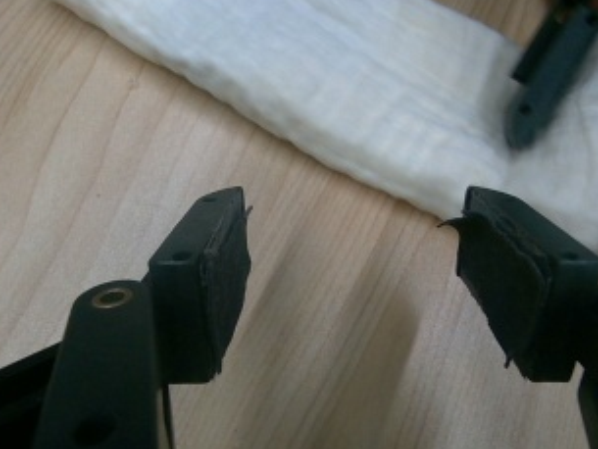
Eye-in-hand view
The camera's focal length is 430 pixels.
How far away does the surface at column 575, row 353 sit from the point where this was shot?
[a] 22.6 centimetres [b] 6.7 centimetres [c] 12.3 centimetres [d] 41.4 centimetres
b
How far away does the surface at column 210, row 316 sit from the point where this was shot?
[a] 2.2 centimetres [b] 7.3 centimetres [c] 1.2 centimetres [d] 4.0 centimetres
b
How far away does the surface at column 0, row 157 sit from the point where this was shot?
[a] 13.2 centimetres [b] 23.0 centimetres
a
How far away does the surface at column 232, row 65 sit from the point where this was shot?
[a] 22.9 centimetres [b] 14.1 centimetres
b
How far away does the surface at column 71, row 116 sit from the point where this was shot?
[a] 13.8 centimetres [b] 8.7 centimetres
a
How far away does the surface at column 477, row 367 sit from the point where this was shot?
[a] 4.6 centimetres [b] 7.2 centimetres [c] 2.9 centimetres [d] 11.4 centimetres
d
